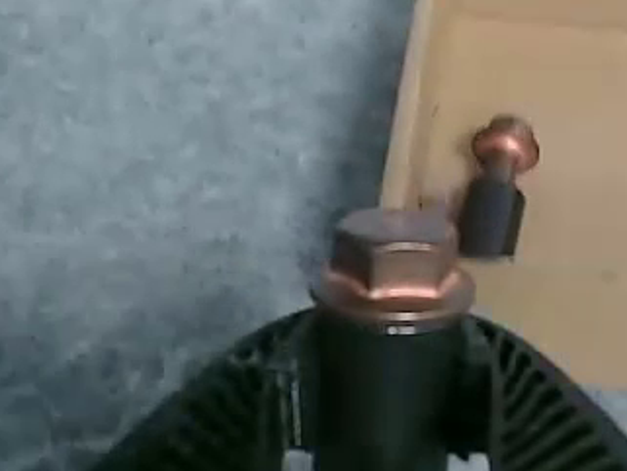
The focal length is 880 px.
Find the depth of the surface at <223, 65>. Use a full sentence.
From the lens, the surface at <223, 65> is about 312 mm away.
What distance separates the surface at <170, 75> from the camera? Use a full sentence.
In this image, the depth of the surface at <170, 75> is roughly 310 mm.
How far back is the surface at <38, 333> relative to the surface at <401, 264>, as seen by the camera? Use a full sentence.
Relative to the surface at <401, 264>, the surface at <38, 333> is further back by 136 mm.
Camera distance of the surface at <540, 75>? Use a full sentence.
The depth of the surface at <540, 75> is 299 mm.
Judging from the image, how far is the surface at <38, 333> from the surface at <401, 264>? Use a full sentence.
The surface at <38, 333> and the surface at <401, 264> are 160 mm apart.
